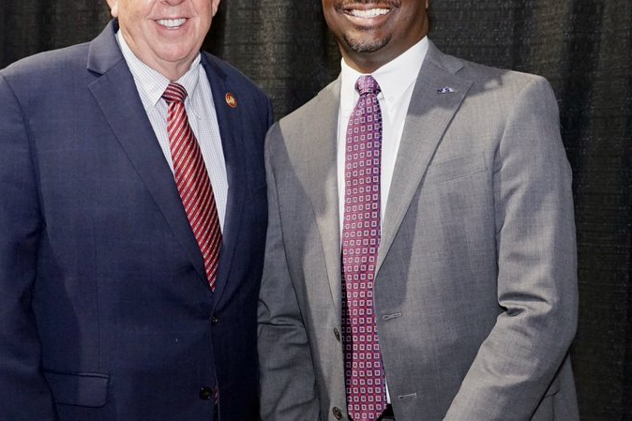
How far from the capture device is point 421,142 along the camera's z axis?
70.3 inches

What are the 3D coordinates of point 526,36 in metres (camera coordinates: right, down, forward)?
(0.56, -0.47, 2.68)

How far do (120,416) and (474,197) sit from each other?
732mm

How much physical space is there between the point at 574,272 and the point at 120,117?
0.84m

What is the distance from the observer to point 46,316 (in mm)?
1727

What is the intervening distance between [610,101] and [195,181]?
4.20 feet

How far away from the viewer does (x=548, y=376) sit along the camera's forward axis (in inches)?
67.0

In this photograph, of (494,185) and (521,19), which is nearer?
(494,185)

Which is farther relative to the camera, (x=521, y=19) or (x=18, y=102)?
(x=521, y=19)

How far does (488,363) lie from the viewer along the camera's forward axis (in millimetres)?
1689

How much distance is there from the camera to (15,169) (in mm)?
1667

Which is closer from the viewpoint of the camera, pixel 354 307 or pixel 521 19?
pixel 354 307

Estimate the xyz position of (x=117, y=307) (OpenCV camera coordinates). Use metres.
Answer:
(-0.35, 0.17, 1.71)

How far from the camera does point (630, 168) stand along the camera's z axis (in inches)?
102

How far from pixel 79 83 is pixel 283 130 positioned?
0.45 m

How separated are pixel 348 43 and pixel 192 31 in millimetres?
302

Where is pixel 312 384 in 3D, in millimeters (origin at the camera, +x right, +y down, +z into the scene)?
(-7, 345, 1952)

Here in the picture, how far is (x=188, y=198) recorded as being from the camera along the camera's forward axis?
5.83ft

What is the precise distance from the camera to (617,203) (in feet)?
8.57

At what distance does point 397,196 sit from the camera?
1.77m

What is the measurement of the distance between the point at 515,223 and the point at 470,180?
0.36ft
